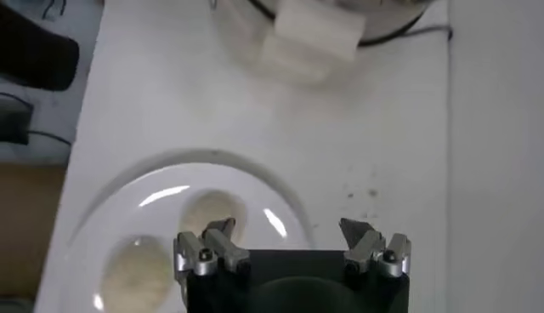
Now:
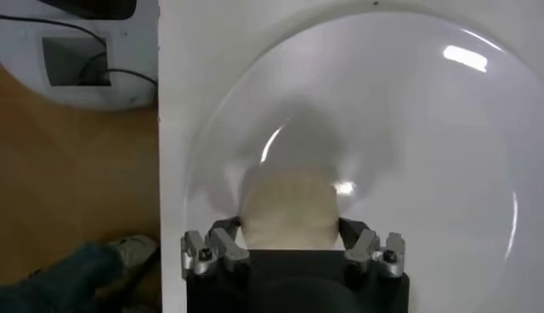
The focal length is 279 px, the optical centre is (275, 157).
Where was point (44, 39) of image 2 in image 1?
out of view
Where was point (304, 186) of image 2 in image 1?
[142, 262]
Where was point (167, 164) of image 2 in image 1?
[56, 239]
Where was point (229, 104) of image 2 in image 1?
[107, 205]
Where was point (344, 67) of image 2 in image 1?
[186, 189]
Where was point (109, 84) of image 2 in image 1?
[26, 143]
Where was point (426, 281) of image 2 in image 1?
out of view
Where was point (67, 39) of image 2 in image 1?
out of view
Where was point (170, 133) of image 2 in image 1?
[63, 217]
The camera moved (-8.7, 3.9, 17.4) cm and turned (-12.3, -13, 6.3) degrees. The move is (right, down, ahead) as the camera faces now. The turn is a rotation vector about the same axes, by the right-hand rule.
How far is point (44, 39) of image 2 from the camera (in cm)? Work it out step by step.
In image 1: out of view, so can't triangulate
Estimated depth ≈ 72.0 cm
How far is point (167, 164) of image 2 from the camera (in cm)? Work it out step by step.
In image 1: (56, 239)
Lens distortion: small
Corrected for the turn = (56, 239) rotated by (12.3, 13, -6.3) degrees = (156, 187)
Shift in y = 187 − 164 = 23 px
Pixels from centre = 187 − 157 = 30 px
Depth = (focal length × move down − pixels from centre × move ahead) ÷ shift = (279 × 3.9 − 30 × 17.4) ÷ 23 = (1088.1 − 522) ÷ 23 = 566.1 ÷ 23 = 24.6 cm
